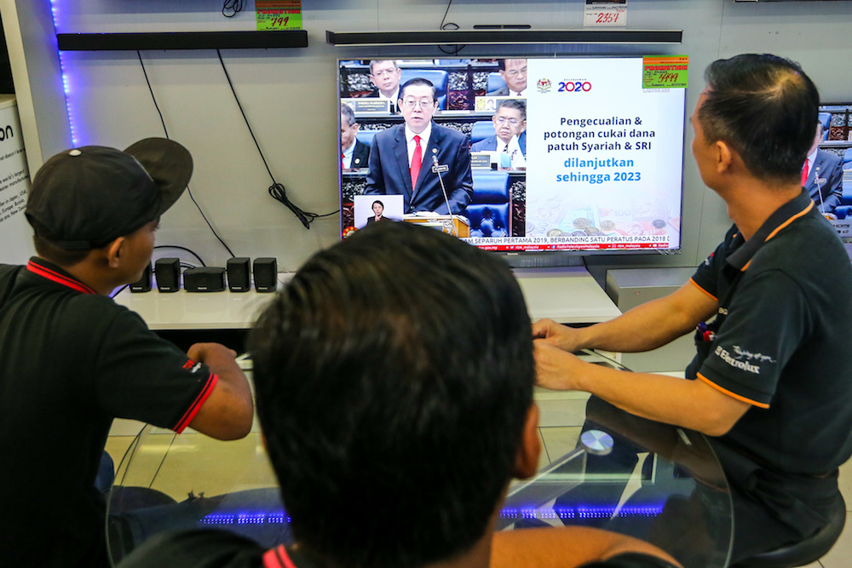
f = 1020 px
[request] Range to the flat screen television at (x=517, y=152) (metres)? Reply in plain English.
[reply] Estimated at 3.65 metres.
[request] Distance of the point at (x=215, y=182) from the lens (metres)? Reply in plain English.
[reply] Its depth is about 3.79 metres.
[request] What's the straight distance from the point at (x=554, y=43) over to the flat screen television at (x=517, y=152) (metres)? Reply in plain English.
[reply] I'd say 0.40 metres.
[request] i need the depth for the point at (x=434, y=473)
I need it in metres. Reply in plain English.
[reply] It's about 1.48 metres away.
[request] Let me know the depth of the point at (x=208, y=91). I need it in metres. Reply in plain English.
[reply] Estimated at 3.69 metres.
[request] Taking 7 metres as the threshold, is the point at (x=554, y=43) beyond it from the camera?
[reply] no
